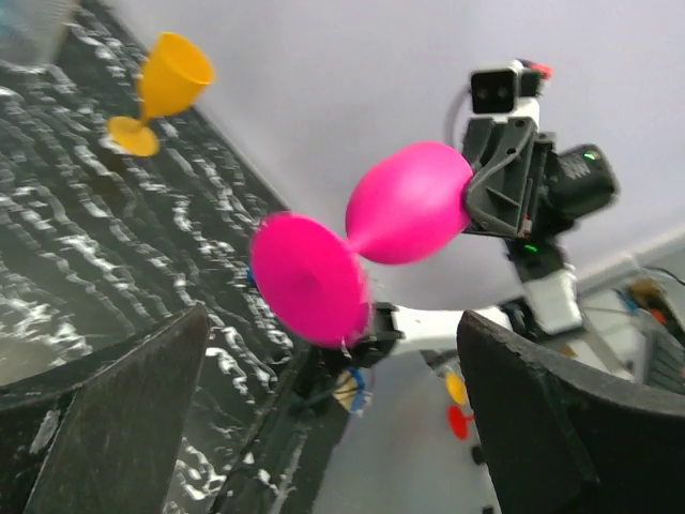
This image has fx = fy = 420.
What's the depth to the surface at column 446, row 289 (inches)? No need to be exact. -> 36
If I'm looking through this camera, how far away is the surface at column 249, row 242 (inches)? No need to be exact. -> 28
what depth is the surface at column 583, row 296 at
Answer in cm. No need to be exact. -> 81
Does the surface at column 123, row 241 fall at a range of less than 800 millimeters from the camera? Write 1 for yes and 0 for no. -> 1
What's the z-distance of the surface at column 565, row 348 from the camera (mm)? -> 624
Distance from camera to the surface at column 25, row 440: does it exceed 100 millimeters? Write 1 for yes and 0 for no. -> 0
